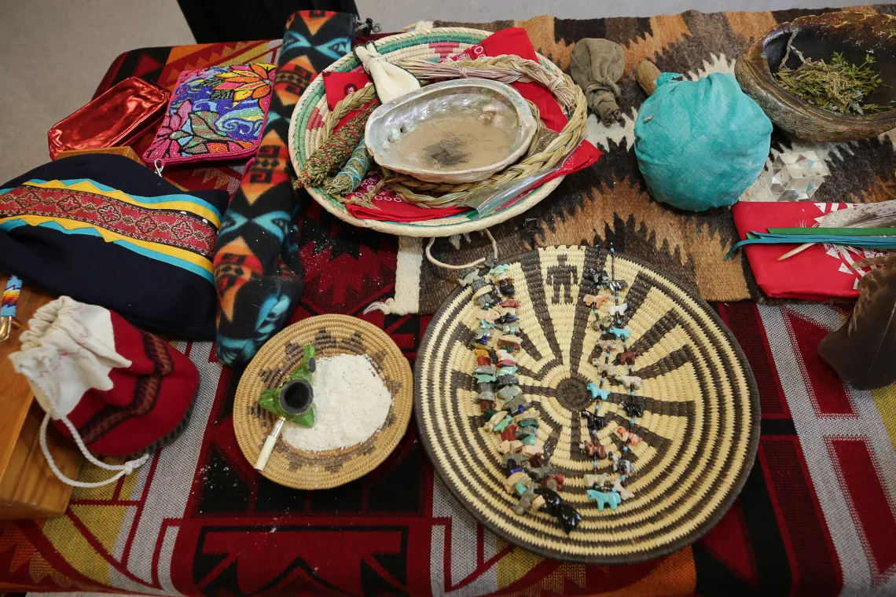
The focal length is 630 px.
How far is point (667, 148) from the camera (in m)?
0.581
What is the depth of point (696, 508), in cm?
46.4
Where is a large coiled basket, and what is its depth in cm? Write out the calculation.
Location: (398, 51)
Edge pixels: (328, 67), (504, 220)
Size in pixels = sqrt((504 - 328)^2 + (220 - 67)^2) = 233 px
Real size ≈ 24.2 cm
Distance = focal length * real size / size in pixels = 630 * 24.2 / 233 = 65.4 cm
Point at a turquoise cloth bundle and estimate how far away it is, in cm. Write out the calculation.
Location: (701, 141)
Edge pixels: (677, 206), (724, 72)
Size in pixels = sqrt((724 - 677)^2 + (206 - 72)^2) = 142 px
Real size ≈ 12.9 cm
Distance = focal length * real size / size in pixels = 630 * 12.9 / 142 = 57.2 cm
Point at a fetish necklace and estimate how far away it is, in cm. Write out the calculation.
Location: (510, 397)
Edge pixels: (486, 261), (567, 532)
Size in pixels = sqrt((567 - 486)^2 + (532 - 261)^2) = 283 px
Real size ≈ 23.8 cm
Distance = focal length * real size / size in pixels = 630 * 23.8 / 283 = 53.0 cm
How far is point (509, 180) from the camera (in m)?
0.569
